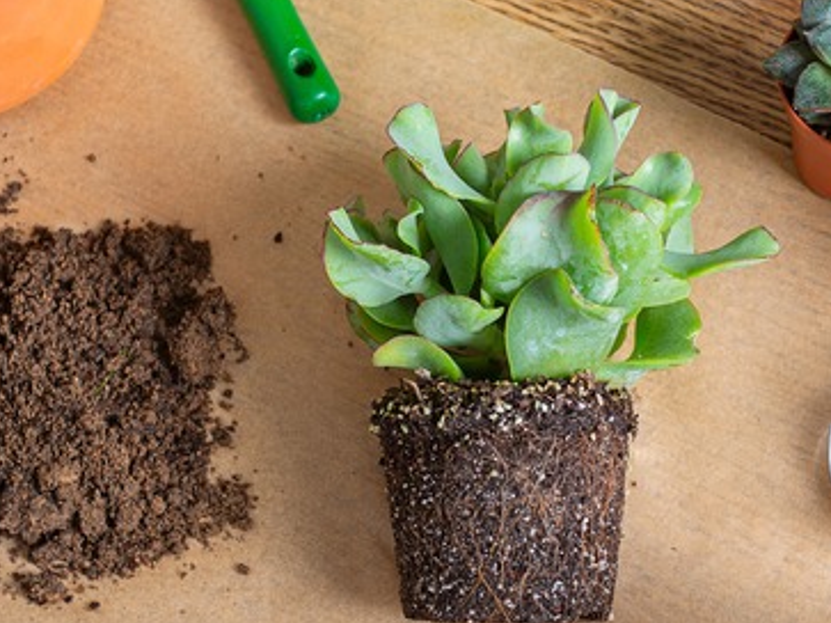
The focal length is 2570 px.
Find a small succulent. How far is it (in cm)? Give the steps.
Pixel: (527, 255)
Opposite edges: (326, 255), (774, 250)
Span in the image = √((774 − 326)² + (255 − 250)²) = 448 px
Real span ≈ 13.5 cm
Distance = focal length × real span ÷ span in the image = 2570 × 13.5 ÷ 448 = 77.4 cm
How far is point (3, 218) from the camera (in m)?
0.88
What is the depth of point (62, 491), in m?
0.83
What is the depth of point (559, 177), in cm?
75.8
